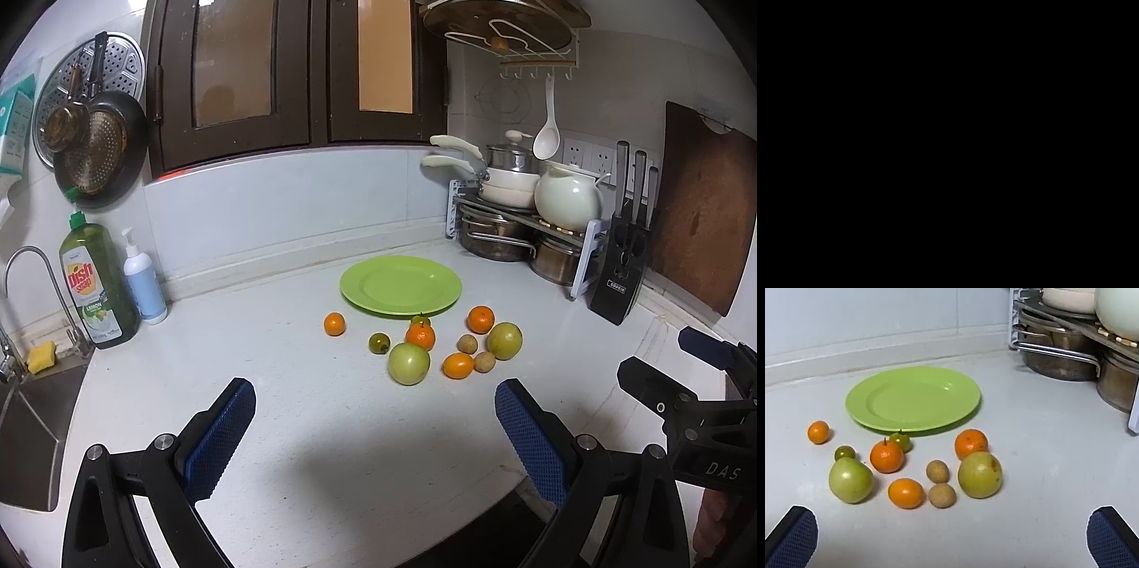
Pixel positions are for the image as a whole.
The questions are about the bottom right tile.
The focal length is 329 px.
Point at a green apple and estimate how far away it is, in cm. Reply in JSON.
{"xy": [850, 481], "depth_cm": 32.8}
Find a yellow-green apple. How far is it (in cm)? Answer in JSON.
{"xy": [980, 475], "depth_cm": 33.4}
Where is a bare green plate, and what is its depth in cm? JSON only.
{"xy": [913, 400], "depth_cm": 54.5}
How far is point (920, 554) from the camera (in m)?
0.288
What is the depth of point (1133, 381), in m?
0.477
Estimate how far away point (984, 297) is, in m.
0.708
